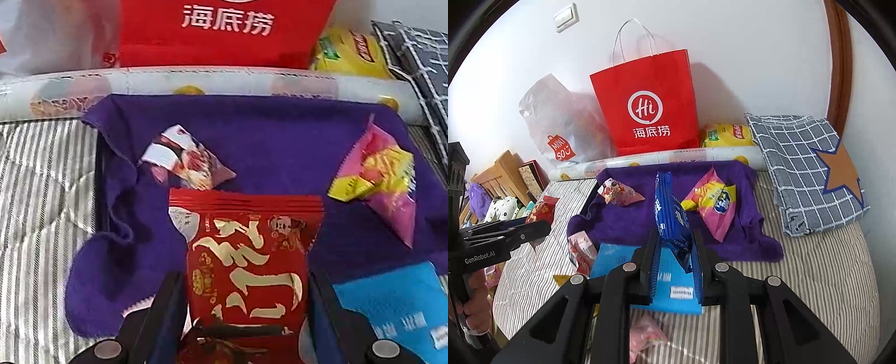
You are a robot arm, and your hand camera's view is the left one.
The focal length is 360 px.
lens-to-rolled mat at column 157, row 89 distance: 34.0 cm
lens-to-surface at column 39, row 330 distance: 22.4 cm
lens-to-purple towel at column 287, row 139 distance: 37.8 cm
